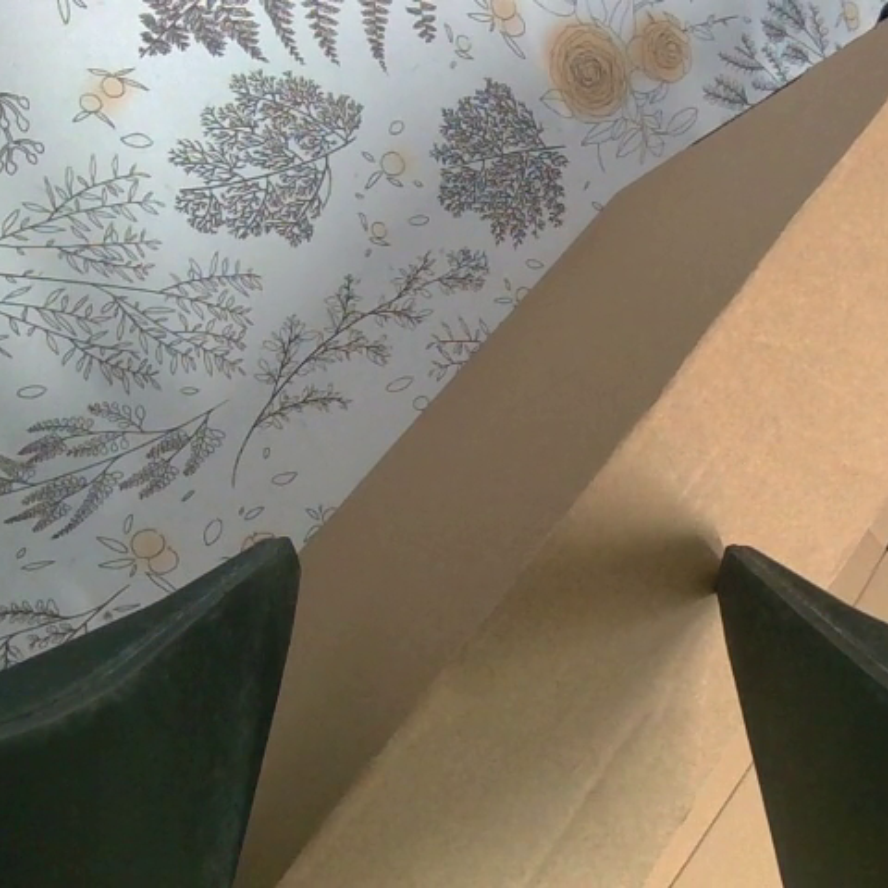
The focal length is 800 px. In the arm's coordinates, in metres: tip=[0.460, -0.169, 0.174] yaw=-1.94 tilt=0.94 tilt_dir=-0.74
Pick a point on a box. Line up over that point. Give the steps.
Box: at (509, 713)
Spot straight below the gripper: (509, 552)
Gap right in the picture ≈ -0.007 m
Gap up in the picture ≈ -0.024 m
Picture right, in the arm's axes = (cos(yaw), sin(yaw)) = (cos(-1.94), sin(-1.94)) = (-0.361, -0.933)
Picture up, in the arm's axes = (-sin(yaw), cos(yaw)) = (0.933, -0.361)
Move = gap right × picture right + gap up × picture up = -0.007 × (-0.361, -0.933) + (-0.024) × (0.933, -0.361) = (-0.020, 0.015) m
Target = tip + move = (0.460, -0.169) + (-0.020, 0.015) = (0.440, -0.154) m
Distance to move = √((-0.020)² + 0.015²) = 0.025 m
Lined up before moving (within 0.02 m)? 0.025 ≥ 0.02, so no
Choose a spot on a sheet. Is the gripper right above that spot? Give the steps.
Sheet: at (259, 193)
Spot straight below the gripper: (509, 552)
Gap right in the picture ≈ -0.021 m
Gap up in the picture ≈ 0.108 m
Picture right, in the arm's axes = (cos(yaw), sin(yaw)) = (cos(-1.94), sin(-1.94)) = (-0.361, -0.933)
Picture up, in the arm's axes = (-sin(yaw), cos(yaw)) = (0.933, -0.361)
Move = gap right × picture right + gap up × picture up = -0.021 × (-0.361, -0.933) + 0.108 × (0.933, -0.361) = (0.108, -0.019) m
Target = tip + move = (0.460, -0.169) + (0.108, -0.019) = (0.568, -0.188) m
Distance to move = √(0.108² + (-0.019)²) = 0.110 m
Lined up (within 0.02 m)? 0.110 ≥ 0.02, so no
